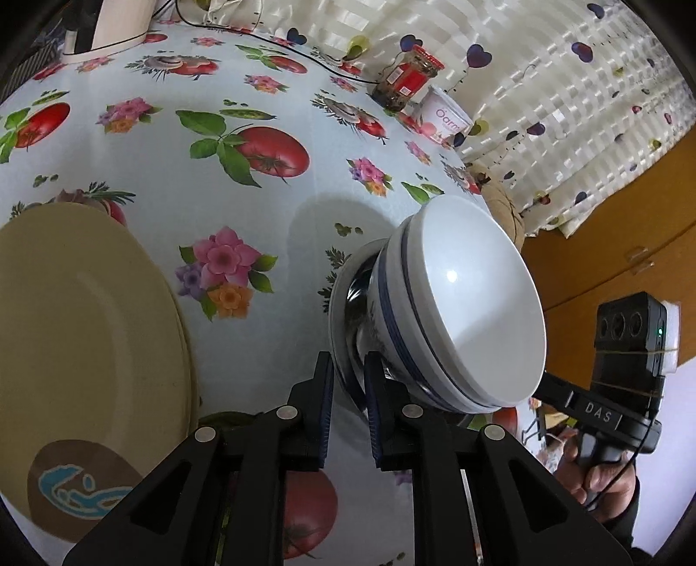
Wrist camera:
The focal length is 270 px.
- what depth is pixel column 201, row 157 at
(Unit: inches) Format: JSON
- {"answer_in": 6.1}
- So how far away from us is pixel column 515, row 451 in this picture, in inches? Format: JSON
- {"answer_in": 2.1}
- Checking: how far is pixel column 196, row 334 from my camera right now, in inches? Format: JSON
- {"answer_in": 4.6}
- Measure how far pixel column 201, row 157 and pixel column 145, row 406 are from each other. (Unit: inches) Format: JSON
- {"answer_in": 6.5}
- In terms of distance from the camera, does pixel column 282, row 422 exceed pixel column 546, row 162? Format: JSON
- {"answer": false}
